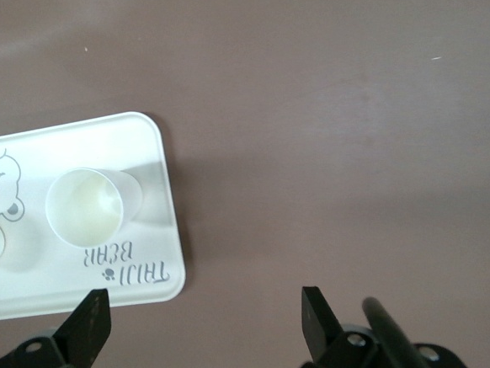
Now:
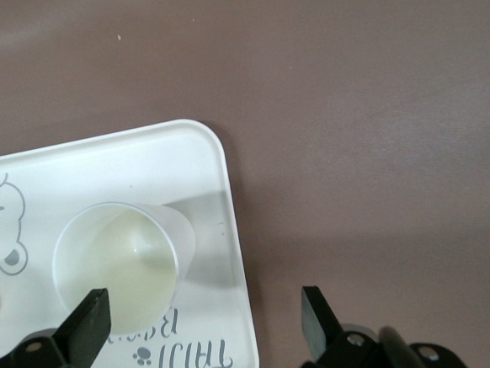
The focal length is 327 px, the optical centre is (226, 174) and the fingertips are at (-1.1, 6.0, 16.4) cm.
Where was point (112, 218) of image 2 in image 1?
[84, 179]
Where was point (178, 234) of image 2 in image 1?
[127, 189]
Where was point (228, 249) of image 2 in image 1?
[165, 201]
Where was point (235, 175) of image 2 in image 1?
[169, 150]
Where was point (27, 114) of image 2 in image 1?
[18, 105]
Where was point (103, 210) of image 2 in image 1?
[77, 173]
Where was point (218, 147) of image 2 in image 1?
[156, 132]
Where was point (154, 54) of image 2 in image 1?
[112, 63]
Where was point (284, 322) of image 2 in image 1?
[204, 251]
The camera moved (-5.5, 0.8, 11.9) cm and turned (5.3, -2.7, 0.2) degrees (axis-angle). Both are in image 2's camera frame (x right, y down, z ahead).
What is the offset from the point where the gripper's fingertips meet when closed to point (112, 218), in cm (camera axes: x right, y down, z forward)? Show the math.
Same point in image 1: (84, 179)
Lens distortion: small, but the shift is too small to rely on once the turn is undone
Depth by eye: about 25.7 cm
Right of the camera = (x - centre x) * depth / focal length = (112 - 226) * 25.7 / 327 = -9.0 cm
Down from the camera = (y - centre y) * depth / focal length = (218 - 174) * 25.7 / 327 = 3.5 cm
Offset = (right, down, depth) - fingertips = (-9.0, 3.5, 25.7) - (-1.1, 6.0, 16.4) = (-7.9, -2.5, 9.3) cm
Between the fingers? no
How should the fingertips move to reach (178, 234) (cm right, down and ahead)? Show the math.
Same point in image 1: (127, 189)
Lens distortion: small
Corrected for the turn = (127, 189) rotated by (-5.3, 2.7, -0.2) degrees = (143, 219)
Disparity in x = 143 - 178 = -35 px
Pixels from centre = 143 - 226 = -83 px
Depth = (focal length * move right - pixels from centre * move ahead) / disparity = (327 * (-5.5) - (-83) * 11.9) / (-35) = (-1798.5 - (-987.7)) / (-35) = -810.8 / (-35) = 23.2 cm
Right of the camera = (x - centre x) * depth / focal length = (178 - 226) * 23.2 / 327 = -3.4 cm
Down from the camera = (y - centre y) * depth / focal length = (234 - 174) * 23.2 / 327 = 4.3 cm
Offset = (right, down, depth) - fingertips = (-3.4, 4.3, 23.2) - (-1.1, 6.0, 16.4) = (-2.3, -1.7, 6.8) cm
Between the fingers? no
